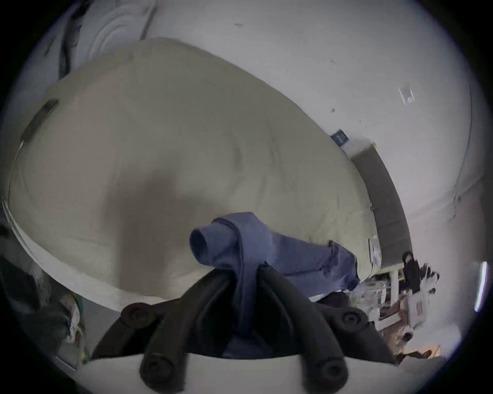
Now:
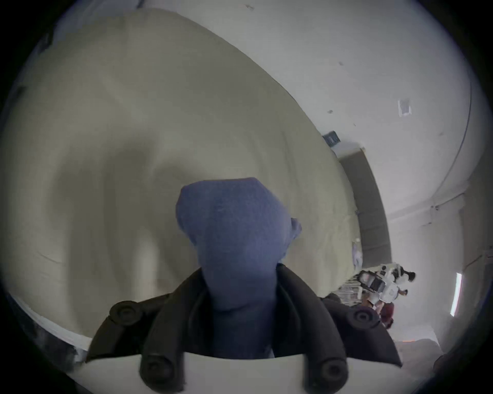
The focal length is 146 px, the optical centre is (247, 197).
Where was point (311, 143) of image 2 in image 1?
[301, 135]
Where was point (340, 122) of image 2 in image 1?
[345, 120]
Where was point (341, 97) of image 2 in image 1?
[336, 91]
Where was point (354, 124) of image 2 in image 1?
[358, 118]
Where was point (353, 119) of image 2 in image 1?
[355, 112]
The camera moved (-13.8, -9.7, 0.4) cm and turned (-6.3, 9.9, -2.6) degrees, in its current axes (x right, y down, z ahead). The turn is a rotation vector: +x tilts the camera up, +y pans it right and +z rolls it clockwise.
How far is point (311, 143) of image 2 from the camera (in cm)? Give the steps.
Match in image 1: (301, 135)
Lens distortion: too large to triangulate
Depth: about 62.4 cm
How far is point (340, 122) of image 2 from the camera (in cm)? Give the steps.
Match in image 1: (345, 120)
Lens distortion: too large to triangulate
Depth: about 100.1 cm
